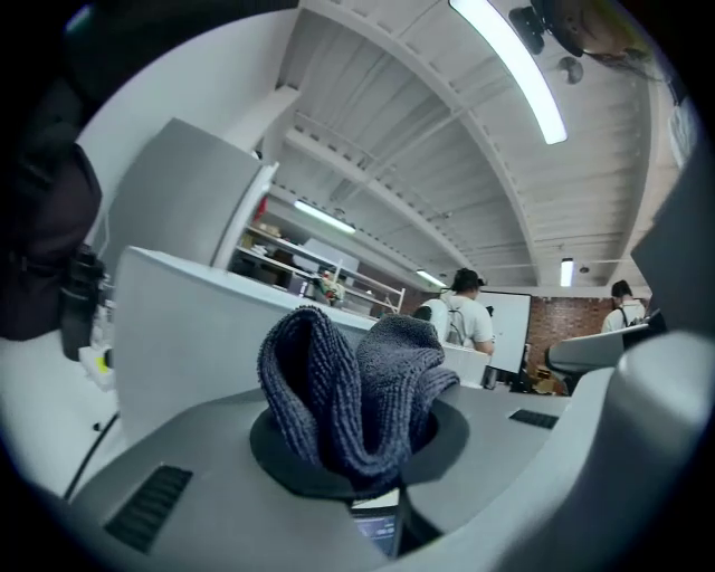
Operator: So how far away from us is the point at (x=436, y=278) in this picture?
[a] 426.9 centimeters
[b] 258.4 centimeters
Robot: a
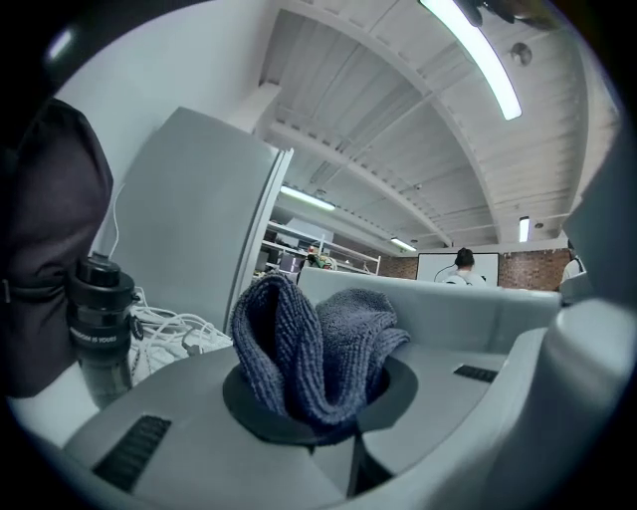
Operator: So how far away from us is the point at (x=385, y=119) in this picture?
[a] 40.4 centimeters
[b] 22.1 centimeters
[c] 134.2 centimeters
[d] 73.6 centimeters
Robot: c
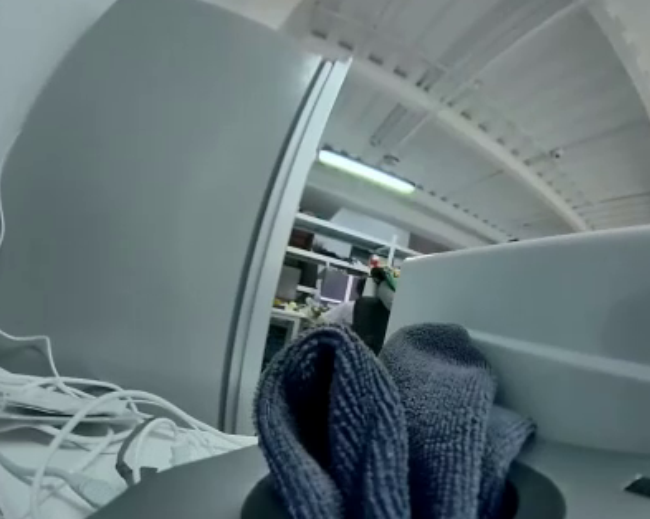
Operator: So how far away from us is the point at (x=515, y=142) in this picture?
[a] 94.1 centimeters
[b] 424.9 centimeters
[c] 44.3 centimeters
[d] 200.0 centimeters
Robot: d
